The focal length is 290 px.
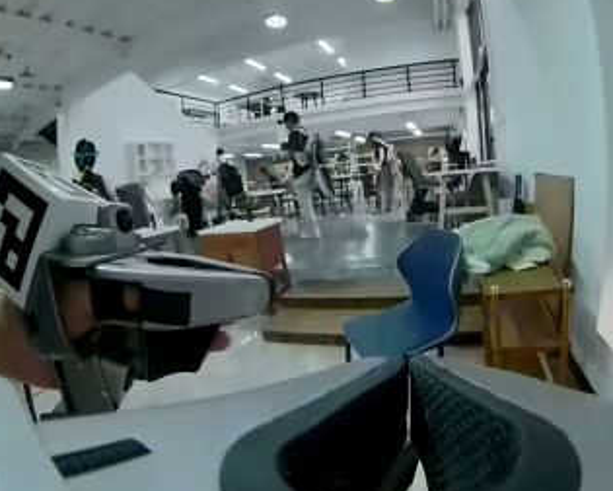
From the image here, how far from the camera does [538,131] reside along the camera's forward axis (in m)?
1.28

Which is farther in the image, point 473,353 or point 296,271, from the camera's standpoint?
point 296,271

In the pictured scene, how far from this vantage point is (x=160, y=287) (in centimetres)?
15.1

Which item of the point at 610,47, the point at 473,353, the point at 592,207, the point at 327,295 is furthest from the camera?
the point at 327,295

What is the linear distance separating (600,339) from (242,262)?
2373 millimetres

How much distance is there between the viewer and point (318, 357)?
1882mm

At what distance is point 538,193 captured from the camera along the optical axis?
1.40 meters

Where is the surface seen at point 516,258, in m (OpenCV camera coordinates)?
(0.793, 0.065, 0.935)

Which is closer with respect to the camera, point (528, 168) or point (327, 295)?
point (528, 168)

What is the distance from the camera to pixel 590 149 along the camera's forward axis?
72.4 centimetres

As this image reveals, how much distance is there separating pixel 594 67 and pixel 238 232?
2.42 m

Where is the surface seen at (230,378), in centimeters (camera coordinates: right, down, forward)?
(-51.2, 83.8, 189.8)

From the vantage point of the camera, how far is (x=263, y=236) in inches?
96.17

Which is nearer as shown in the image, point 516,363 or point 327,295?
point 516,363

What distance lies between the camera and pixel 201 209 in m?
4.69

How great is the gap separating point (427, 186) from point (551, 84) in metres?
1.44

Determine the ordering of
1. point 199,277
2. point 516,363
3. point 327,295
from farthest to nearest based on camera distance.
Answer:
point 327,295 → point 516,363 → point 199,277

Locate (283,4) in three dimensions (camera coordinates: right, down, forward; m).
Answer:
(-0.337, -1.979, 2.110)

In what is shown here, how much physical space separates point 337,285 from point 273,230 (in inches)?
27.70

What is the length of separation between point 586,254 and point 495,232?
42.5 cm

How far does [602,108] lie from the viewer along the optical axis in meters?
0.59

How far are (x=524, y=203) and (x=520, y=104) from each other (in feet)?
2.44

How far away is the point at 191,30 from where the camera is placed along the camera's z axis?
8.161ft
